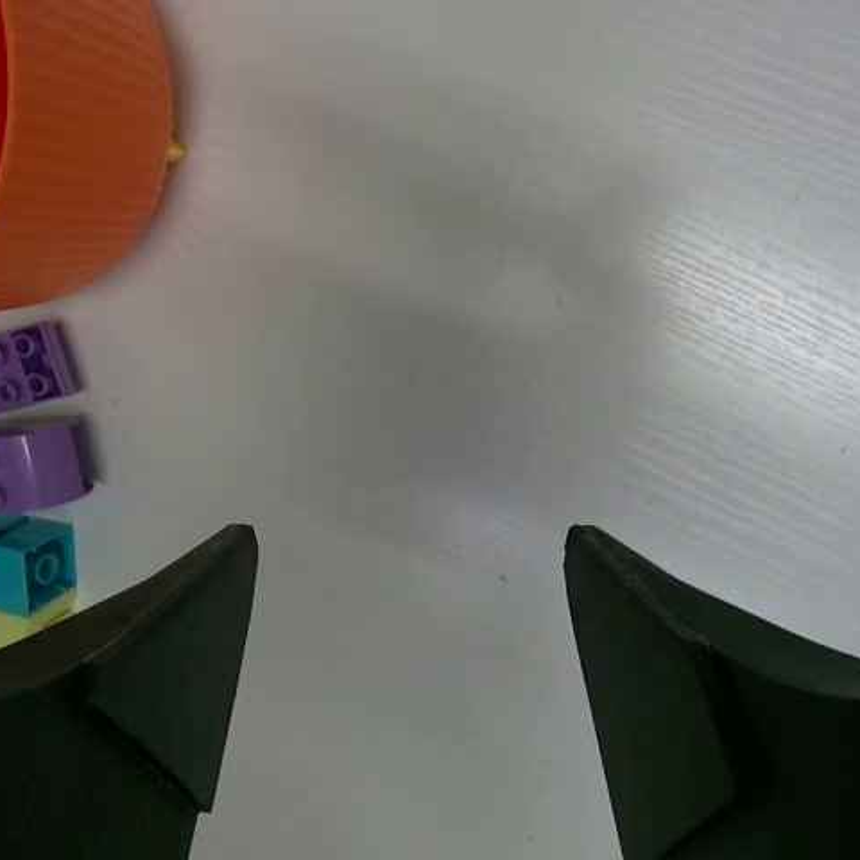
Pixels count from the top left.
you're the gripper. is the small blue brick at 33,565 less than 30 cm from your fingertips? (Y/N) Y
